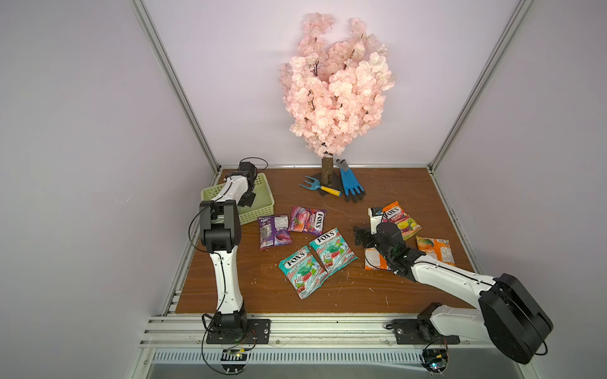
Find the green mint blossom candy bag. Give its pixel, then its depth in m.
(333, 252), 0.908 m
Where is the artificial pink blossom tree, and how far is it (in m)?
(336, 84), 0.662 m
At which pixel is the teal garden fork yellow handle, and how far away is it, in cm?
(314, 187), 114.1 cm
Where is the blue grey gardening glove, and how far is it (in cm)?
(351, 187), 111.7 cm
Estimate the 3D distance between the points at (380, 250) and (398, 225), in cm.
30.8
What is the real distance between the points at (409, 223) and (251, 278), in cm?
69.1
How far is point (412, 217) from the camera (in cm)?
101.0
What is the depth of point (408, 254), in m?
0.654
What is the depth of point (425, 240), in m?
0.935
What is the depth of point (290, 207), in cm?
106.2
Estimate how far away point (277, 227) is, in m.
0.968
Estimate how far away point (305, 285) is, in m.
0.824
